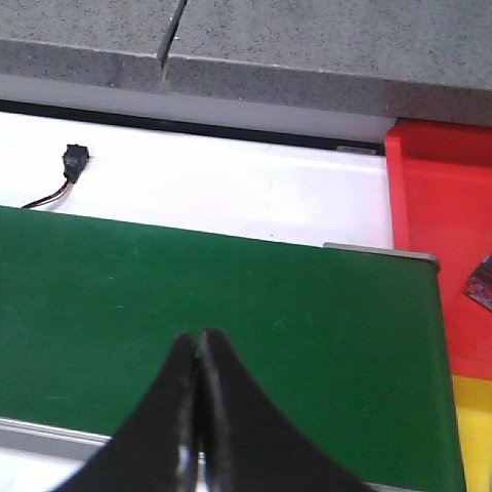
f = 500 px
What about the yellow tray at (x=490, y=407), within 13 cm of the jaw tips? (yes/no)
no
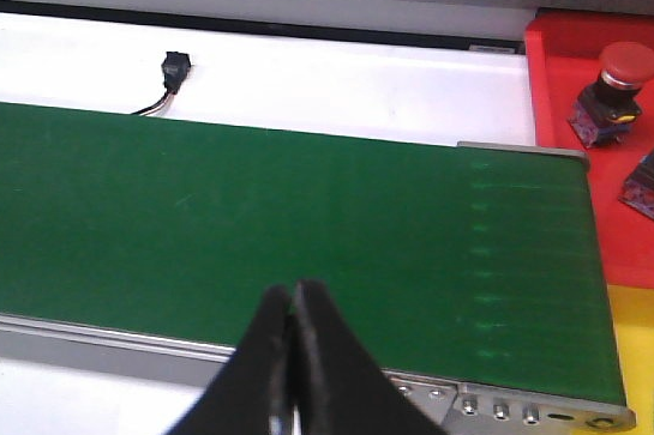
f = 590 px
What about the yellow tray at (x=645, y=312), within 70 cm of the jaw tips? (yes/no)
yes
